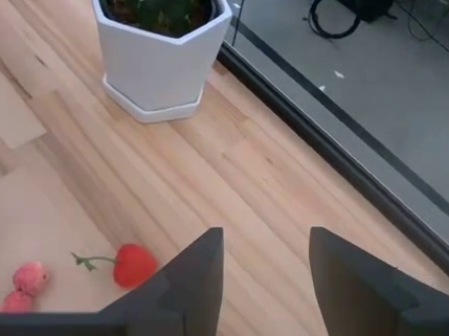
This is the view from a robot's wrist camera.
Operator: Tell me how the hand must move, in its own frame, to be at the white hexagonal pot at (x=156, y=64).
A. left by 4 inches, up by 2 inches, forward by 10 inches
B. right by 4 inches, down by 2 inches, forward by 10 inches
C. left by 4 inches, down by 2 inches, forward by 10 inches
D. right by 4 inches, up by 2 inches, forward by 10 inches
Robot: A
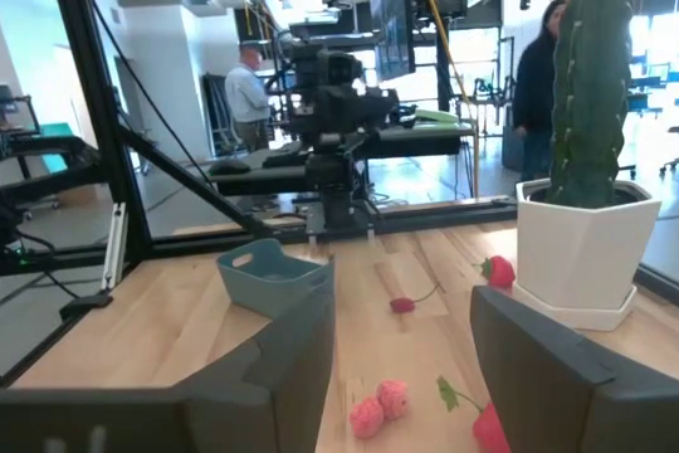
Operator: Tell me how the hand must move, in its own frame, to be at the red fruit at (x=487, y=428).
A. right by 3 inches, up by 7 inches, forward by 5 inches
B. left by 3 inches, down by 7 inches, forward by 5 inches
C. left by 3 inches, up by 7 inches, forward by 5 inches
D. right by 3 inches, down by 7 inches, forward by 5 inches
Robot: D
